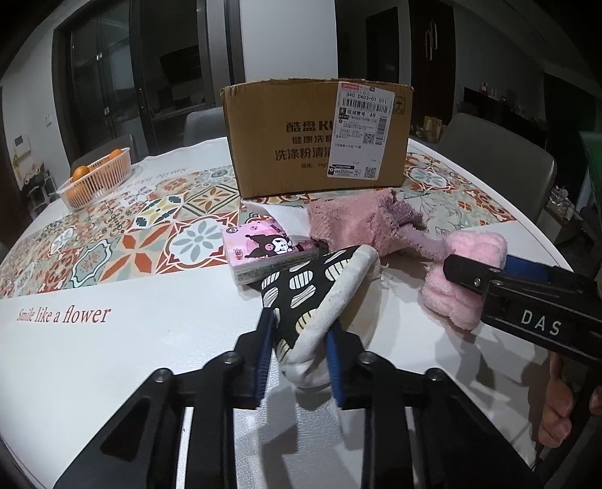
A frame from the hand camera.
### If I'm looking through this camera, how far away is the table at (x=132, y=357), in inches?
5.3 in

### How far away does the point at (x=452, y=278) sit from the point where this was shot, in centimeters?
11.8 cm

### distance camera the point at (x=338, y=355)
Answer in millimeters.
82 mm

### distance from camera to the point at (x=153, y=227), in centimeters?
26.8 cm

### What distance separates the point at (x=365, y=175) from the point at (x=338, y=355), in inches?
10.4 in

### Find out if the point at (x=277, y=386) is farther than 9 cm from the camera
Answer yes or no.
yes

